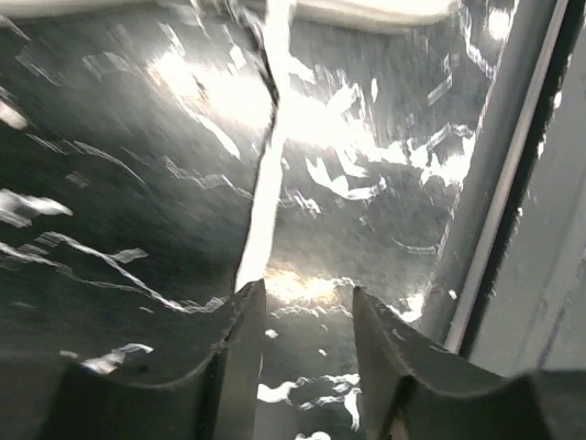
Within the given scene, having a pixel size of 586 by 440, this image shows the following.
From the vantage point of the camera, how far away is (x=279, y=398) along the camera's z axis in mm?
206

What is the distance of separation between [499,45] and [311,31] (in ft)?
0.329

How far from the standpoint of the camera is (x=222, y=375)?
80 millimetres

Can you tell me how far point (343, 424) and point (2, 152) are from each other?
7.69 inches

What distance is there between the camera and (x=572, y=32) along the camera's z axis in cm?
22.4

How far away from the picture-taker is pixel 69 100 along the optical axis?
0.156 m

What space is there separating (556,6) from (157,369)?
0.845 feet

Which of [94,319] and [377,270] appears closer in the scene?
[94,319]

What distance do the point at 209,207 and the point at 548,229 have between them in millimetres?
194

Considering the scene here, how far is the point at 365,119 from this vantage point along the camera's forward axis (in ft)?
0.635

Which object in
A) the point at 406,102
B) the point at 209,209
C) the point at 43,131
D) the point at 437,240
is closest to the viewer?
the point at 43,131

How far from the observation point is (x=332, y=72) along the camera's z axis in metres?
0.185

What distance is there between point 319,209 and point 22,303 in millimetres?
122

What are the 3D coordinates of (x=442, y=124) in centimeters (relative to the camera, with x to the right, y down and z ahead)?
(7.3, -4.6, 20.7)

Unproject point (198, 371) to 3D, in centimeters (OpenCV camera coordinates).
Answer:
(-1.6, 2.6, 7.4)

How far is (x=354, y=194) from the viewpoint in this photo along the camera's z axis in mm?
199

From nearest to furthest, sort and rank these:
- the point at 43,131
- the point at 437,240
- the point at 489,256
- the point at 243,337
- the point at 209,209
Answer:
the point at 243,337 < the point at 43,131 < the point at 209,209 < the point at 437,240 < the point at 489,256

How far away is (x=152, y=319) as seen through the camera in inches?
7.07

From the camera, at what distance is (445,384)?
66 mm

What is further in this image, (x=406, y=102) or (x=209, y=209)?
(x=406, y=102)

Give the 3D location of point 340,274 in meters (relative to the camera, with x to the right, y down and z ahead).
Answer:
(0.023, 0.026, 0.204)

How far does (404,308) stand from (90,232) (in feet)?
0.497

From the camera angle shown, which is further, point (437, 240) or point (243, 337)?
point (437, 240)
